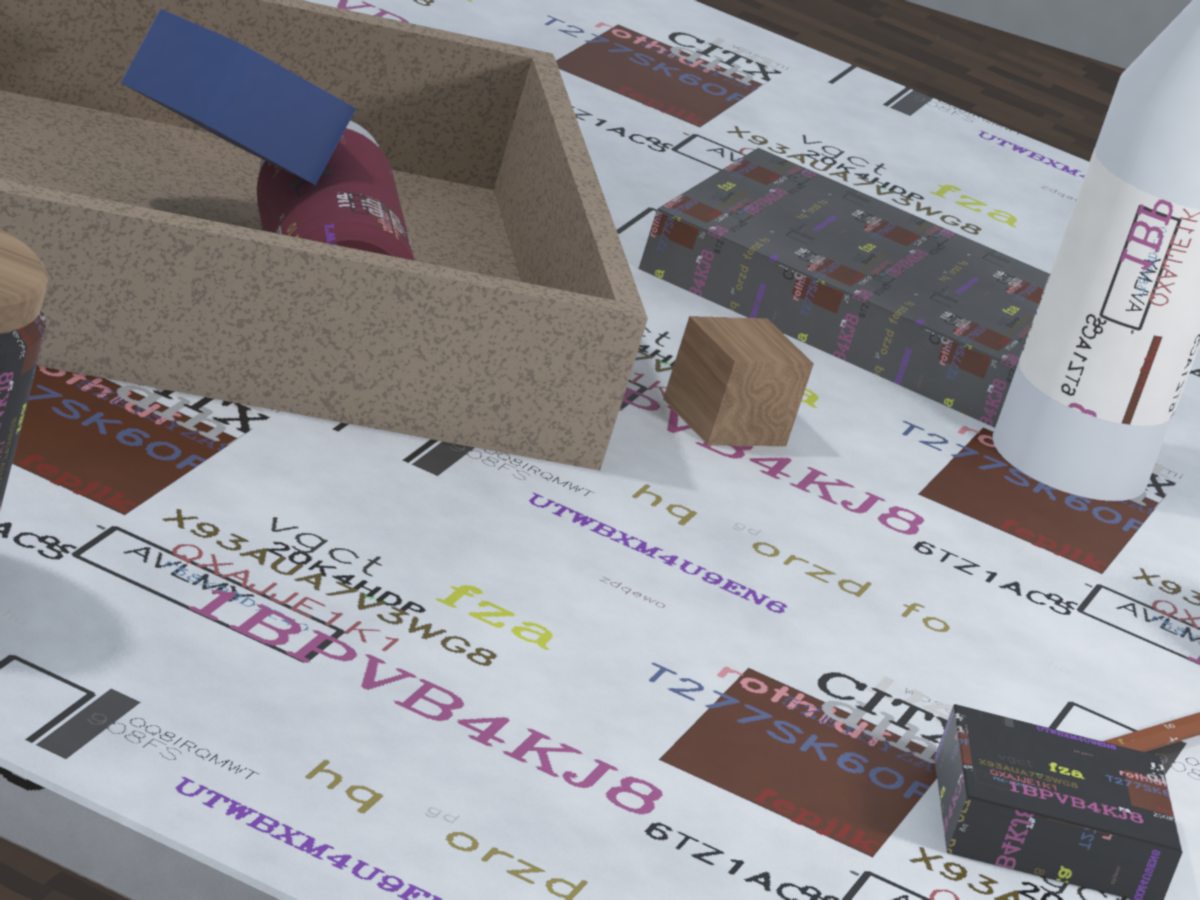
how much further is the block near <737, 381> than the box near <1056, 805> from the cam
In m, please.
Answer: 0.26
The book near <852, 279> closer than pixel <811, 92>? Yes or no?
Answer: yes
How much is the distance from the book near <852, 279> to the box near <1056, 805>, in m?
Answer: 0.47
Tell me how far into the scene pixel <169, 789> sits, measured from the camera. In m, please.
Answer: 1.52
